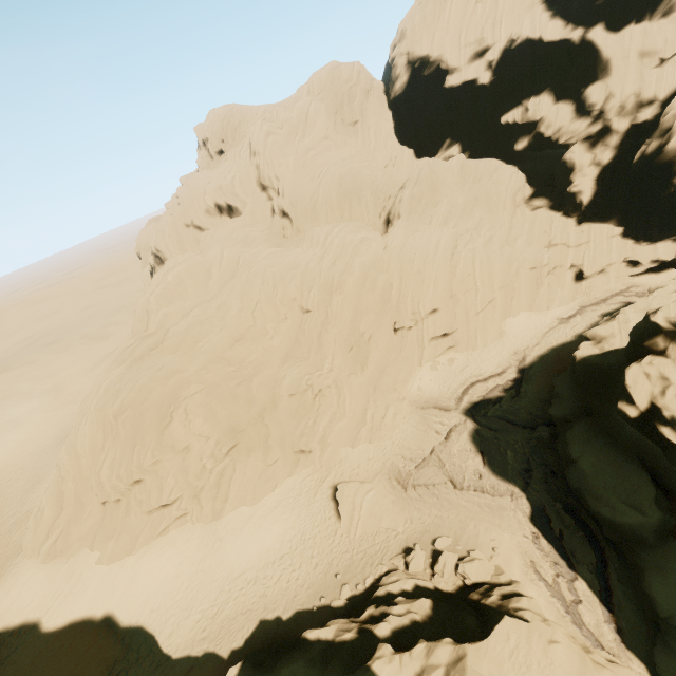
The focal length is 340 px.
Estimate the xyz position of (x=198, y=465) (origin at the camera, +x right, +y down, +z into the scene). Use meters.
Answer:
(-10.00, 9.10, 24.16)

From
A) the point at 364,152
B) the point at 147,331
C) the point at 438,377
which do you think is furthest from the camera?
the point at 364,152

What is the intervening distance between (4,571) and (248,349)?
75.6 feet

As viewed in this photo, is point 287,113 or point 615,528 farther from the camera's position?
point 287,113

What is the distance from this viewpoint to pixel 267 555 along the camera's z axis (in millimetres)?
22609

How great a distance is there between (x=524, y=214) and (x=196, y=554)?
1705 inches

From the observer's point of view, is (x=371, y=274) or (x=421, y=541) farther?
(x=371, y=274)

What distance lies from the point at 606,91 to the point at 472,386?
27847mm

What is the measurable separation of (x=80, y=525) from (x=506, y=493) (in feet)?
96.5

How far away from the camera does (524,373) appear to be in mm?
28609

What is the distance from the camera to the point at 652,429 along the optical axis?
1392 centimetres

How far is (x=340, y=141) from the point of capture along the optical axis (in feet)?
143

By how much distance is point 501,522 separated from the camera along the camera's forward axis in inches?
773

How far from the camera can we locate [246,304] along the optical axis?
2941 cm

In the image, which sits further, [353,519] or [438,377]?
[438,377]

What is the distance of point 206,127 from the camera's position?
51.7 metres

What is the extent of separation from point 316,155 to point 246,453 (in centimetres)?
3449

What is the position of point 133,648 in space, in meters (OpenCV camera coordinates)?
(-12.21, 18.52, 20.19)

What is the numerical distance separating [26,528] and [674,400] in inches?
1670

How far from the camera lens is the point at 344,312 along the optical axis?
28422 millimetres

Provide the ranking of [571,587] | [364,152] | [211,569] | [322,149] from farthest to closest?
[364,152]
[322,149]
[211,569]
[571,587]

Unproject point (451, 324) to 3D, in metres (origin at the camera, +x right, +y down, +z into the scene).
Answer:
(10.39, -1.21, 30.92)

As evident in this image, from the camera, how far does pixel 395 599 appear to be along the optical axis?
15680 mm
